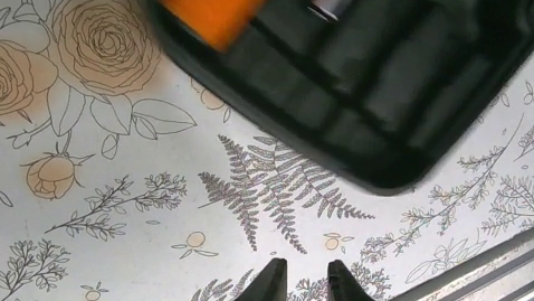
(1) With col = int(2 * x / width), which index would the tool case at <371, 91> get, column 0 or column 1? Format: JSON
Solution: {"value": "column 1"}
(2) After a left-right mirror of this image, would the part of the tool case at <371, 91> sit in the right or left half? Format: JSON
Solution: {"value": "left"}
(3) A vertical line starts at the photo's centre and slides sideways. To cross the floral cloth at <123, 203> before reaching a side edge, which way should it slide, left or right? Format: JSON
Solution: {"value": "left"}
